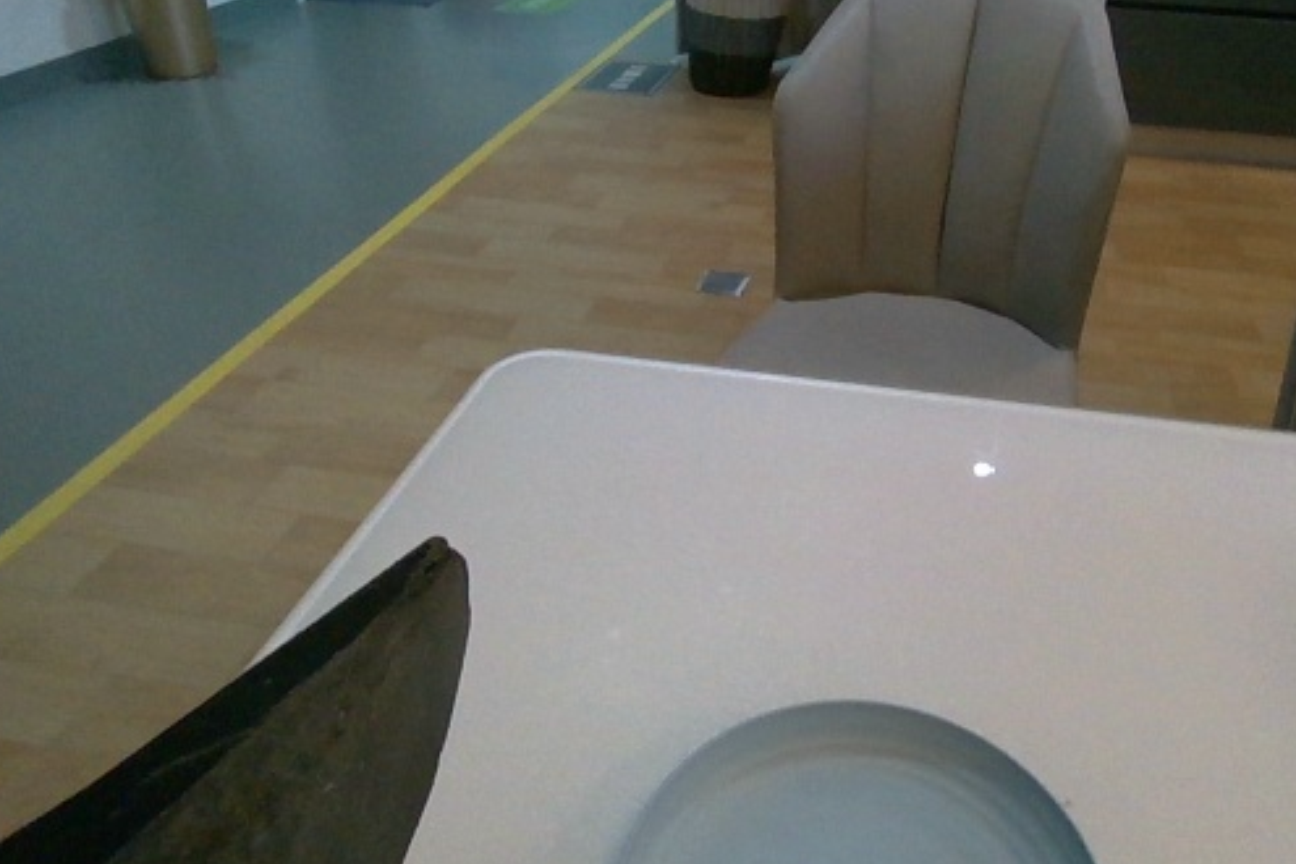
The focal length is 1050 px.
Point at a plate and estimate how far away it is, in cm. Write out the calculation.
Location: (857, 849)
Edge pixels: (624, 840), (1080, 840)
Span in pixels = 1080 − 624 = 456 px
True span ≈ 19.7 cm
Distance = focal length × true span / span in pixels = 1050 × 19.7 / 456 = 45.4 cm
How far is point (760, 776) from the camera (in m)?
0.49
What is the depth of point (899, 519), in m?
0.67
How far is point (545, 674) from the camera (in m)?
0.55
